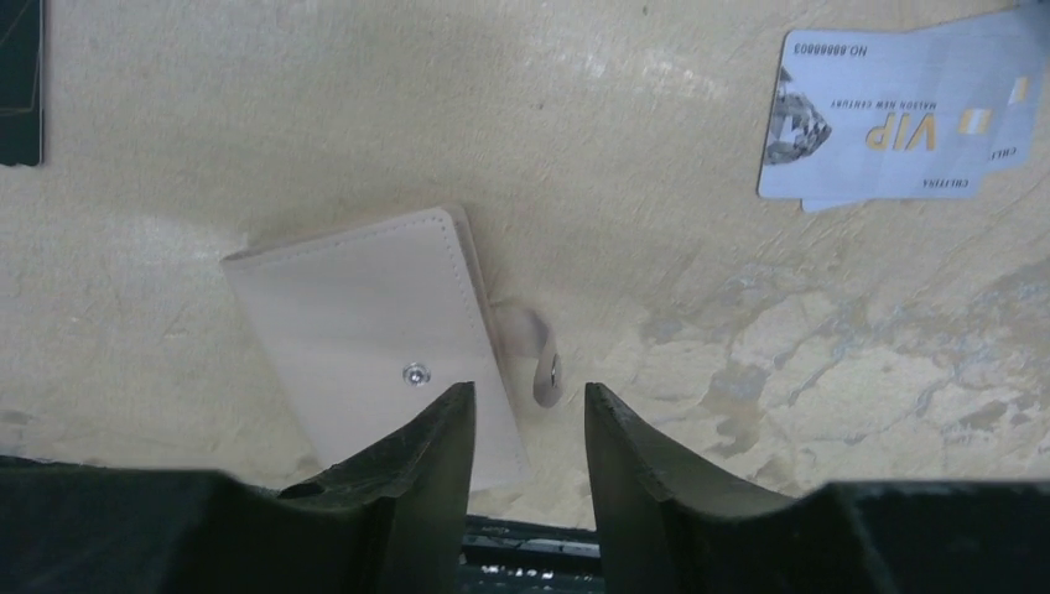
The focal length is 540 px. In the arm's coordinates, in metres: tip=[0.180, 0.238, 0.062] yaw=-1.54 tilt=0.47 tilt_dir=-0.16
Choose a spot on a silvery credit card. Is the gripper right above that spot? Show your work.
Silvery credit card: at (890, 98)
Where the gripper would land: (515, 323)
Offset right in the image: about 0.129 m
Offset up in the image: about 0.079 m
Image right, in the arm's axes = (cos(yaw), sin(yaw)) = (cos(-1.54), sin(-1.54)) = (0.031, -1.000)
Image up, in the arm's axes = (-sin(yaw), cos(yaw)) = (1.000, 0.031)
Move = offset right * image right + offset up * image up = 0.129 * (0.031, -1.000) + 0.079 * (1.000, 0.031) = (0.083, -0.127) m
Goal = tip + move = (0.180, 0.238) + (0.083, -0.127) = (0.263, 0.111) m
Distance to move = sqrt(0.083^2 + (-0.127)^2) = 0.152 m
Lined up (within 0.02 m)? 0.152 >= 0.02, so no
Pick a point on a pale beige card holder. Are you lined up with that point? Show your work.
Pale beige card holder: at (362, 297)
Where the gripper would land: (515, 323)
Offset right in the image: about -0.049 m
Offset up in the image: about 0.019 m
Image right, in the arm's axes = (cos(yaw), sin(yaw)) = (cos(-1.54), sin(-1.54)) = (0.031, -1.000)
Image up, in the arm's axes = (-sin(yaw), cos(yaw)) = (1.000, 0.031)
Move = offset right * image right + offset up * image up = -0.049 * (0.031, -1.000) + 0.019 * (1.000, 0.031) = (0.017, 0.050) m
Goal = tip + move = (0.180, 0.238) + (0.017, 0.050) = (0.197, 0.288) m
Distance to move = sqrt(0.017^2 + 0.050^2) = 0.053 m
Lined up (within 0.02 m)? 0.053 >= 0.02, so no
